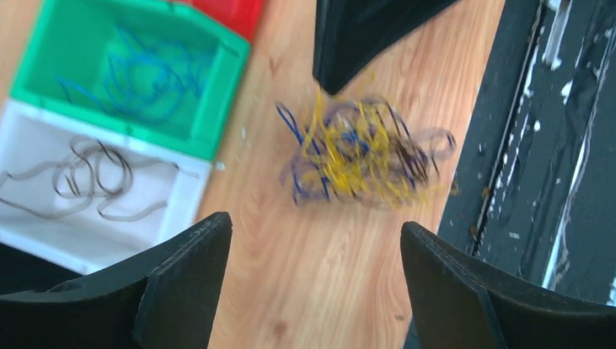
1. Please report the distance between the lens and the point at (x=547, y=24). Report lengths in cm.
34.5 centimetres.
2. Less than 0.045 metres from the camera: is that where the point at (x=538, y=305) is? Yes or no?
No.
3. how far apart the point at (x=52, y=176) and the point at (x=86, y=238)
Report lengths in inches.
3.2 inches.
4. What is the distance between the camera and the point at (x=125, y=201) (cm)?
38.6 centimetres.
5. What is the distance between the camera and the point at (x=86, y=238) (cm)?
35.5 centimetres.
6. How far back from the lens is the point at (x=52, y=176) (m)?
0.380 metres.
